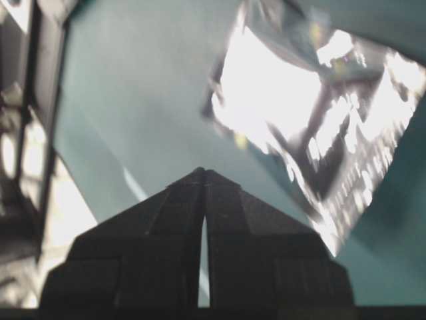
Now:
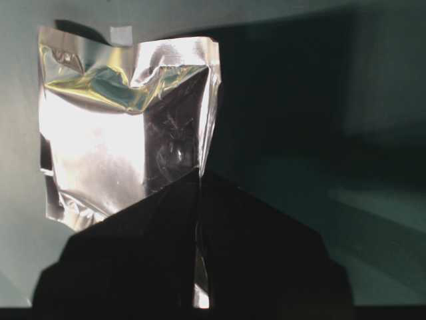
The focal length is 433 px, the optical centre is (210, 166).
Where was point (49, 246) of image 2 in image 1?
[175, 140]
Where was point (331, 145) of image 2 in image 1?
out of view
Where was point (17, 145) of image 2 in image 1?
[180, 59]
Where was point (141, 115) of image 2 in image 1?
[323, 82]
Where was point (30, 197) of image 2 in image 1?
[174, 101]
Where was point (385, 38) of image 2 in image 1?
out of view
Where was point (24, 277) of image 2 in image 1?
[134, 156]
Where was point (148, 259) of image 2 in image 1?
on the gripper
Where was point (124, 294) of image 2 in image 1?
on the gripper
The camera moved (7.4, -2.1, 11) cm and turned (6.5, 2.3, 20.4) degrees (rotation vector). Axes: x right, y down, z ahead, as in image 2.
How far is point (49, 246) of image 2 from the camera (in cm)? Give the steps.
Same point in image 1: (175, 140)
Lens distortion: small
Corrected for the turn = (175, 140) rotated by (-6.5, -2.3, -20.4) degrees = (159, 205)
Disparity in x = 159 − 49 = 110 px
Pixels from centre = 159 − 210 = -51 px
Depth = (focal length × move right − pixels from centre × move ahead) / disparity = (433 × 7.4 − (-51) × 11) / 110 = (3204.2 − (-561)) / 110 = 3765.2 / 110 = 34.2 cm
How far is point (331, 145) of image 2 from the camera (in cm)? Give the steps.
Same point in image 1: out of view, so can't triangulate
Estimated depth ≈ 13.6 cm
